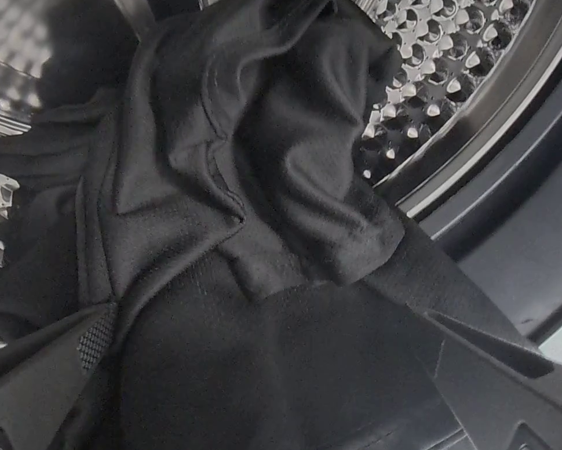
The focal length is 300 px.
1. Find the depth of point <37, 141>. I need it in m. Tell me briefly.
Maybe 0.148 m.
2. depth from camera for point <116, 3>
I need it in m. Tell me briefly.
Roughly 0.152 m from the viewpoint.
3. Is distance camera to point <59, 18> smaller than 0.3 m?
yes
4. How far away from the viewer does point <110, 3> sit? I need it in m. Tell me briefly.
0.151 m.
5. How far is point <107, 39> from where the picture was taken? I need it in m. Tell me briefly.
I'd estimate 0.171 m.
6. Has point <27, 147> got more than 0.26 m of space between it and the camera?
no
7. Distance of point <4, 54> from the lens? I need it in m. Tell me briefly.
Around 0.153 m.
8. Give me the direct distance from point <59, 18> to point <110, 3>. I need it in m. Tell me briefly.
~0.043 m
